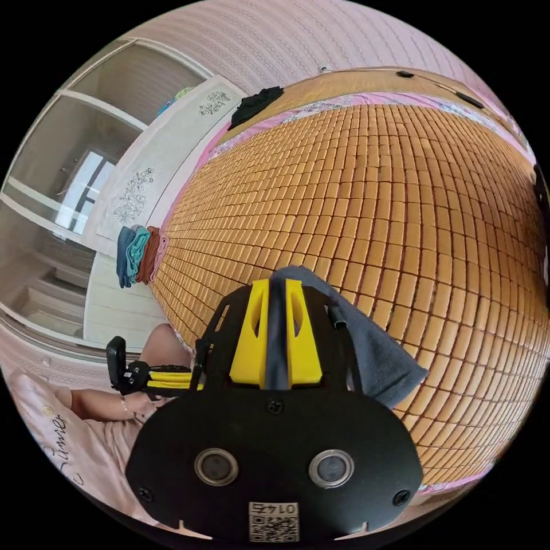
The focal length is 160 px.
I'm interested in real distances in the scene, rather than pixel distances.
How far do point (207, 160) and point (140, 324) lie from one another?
4.378 feet

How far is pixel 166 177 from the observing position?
2.605ft

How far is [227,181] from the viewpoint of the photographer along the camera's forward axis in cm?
47.6

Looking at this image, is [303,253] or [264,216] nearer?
[303,253]

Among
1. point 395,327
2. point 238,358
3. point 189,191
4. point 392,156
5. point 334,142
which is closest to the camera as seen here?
point 238,358

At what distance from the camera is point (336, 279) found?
0.202m

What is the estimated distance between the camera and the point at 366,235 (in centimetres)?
19.4

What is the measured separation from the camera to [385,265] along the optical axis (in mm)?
170

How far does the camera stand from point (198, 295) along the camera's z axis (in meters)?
0.362

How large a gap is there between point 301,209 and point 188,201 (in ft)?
2.203

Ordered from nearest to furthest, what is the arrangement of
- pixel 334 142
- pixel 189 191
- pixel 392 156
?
1. pixel 392 156
2. pixel 334 142
3. pixel 189 191

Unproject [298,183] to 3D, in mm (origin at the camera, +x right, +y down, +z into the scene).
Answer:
(47, -200, 296)

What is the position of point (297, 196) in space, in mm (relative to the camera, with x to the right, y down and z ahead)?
(42, -160, 285)

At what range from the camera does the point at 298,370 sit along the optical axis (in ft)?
0.198

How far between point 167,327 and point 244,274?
390 mm

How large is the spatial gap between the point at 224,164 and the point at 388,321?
78.2cm

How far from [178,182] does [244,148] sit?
0.647 m

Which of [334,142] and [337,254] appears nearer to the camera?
[337,254]

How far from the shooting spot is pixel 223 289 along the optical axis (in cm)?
31.6

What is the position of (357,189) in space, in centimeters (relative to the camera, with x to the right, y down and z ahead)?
(13.4, -14.8, 21.9)

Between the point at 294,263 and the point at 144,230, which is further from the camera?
the point at 144,230

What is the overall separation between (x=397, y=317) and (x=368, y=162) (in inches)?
10.37

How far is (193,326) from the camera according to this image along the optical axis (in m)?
0.339
